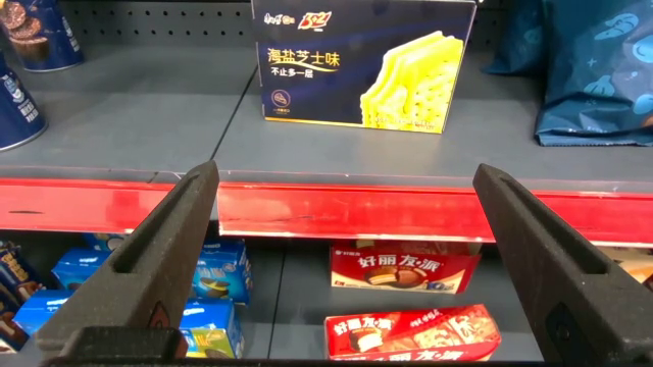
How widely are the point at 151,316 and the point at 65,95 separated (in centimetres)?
39.5

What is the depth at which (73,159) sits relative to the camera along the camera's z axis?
0.872ft

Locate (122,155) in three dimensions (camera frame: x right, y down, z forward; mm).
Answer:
(-165, -22, 270)

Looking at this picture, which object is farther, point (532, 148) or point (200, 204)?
point (532, 148)

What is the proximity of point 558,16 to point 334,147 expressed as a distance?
253 mm

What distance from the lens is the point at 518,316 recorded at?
59.7 centimetres

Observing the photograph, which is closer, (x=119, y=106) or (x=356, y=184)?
(x=356, y=184)

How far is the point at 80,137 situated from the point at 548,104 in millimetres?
434

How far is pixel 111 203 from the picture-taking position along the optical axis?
251mm

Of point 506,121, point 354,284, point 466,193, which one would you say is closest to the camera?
point 466,193

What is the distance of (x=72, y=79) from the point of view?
39.1cm

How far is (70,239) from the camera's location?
0.626m

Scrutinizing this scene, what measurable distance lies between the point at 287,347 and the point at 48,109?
1.506 feet

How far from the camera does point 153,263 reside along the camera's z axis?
0.077 meters

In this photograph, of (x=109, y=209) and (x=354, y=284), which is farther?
(x=354, y=284)

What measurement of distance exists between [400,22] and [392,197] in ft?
0.500

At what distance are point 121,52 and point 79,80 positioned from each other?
99 mm

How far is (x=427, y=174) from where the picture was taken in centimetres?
25.9

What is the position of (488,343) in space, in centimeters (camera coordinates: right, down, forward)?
(22.8, 22.6, 46.4)

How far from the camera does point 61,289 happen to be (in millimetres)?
593

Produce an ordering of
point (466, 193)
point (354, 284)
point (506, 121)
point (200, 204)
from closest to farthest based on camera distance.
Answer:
point (200, 204) < point (466, 193) < point (506, 121) < point (354, 284)

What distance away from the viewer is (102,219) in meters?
0.256

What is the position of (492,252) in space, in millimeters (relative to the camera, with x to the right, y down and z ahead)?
(352, 149, 700)
